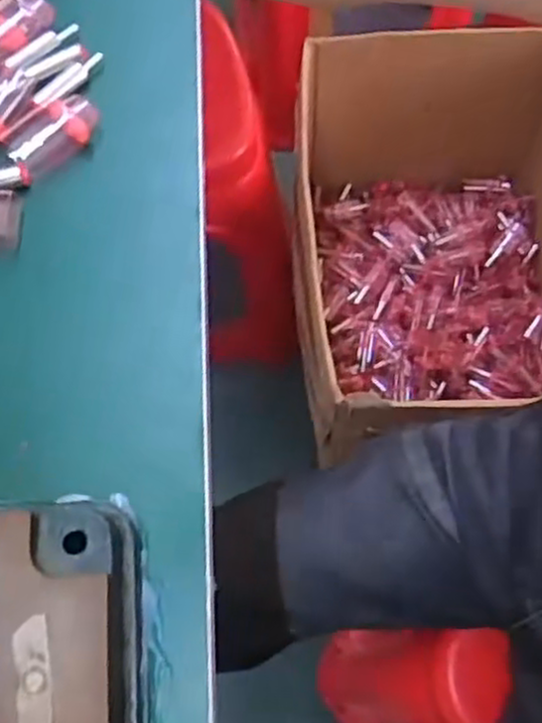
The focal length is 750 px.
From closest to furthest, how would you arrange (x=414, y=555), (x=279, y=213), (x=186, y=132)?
(x=186, y=132)
(x=414, y=555)
(x=279, y=213)

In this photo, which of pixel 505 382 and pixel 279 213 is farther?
pixel 505 382

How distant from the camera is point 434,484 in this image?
555 millimetres

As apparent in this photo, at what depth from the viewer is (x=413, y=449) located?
578 millimetres

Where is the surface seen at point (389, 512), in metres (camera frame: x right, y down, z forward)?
(0.088, 0.111, 0.553)

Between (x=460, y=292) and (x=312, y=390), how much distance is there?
16.48 inches

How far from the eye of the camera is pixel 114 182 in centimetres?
51.7

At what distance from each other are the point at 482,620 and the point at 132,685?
0.323 metres

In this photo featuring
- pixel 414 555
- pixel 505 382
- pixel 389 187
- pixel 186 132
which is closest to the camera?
pixel 186 132

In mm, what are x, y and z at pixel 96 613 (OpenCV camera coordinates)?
(-78, 113, 343)

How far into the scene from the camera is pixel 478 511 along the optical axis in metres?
0.538

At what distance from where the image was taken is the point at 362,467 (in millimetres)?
575

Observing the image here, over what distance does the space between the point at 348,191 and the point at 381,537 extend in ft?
2.569

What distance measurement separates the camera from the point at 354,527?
555mm

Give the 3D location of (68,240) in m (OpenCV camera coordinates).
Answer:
(-0.142, -0.086, 0.536)

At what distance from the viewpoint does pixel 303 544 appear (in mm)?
558

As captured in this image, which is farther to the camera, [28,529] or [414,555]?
[414,555]

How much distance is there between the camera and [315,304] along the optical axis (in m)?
0.796

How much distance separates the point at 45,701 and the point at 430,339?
2.798ft

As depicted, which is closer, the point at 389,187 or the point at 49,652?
the point at 49,652

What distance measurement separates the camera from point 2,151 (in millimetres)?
477

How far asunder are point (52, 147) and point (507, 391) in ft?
2.566

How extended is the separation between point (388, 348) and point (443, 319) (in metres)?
0.112
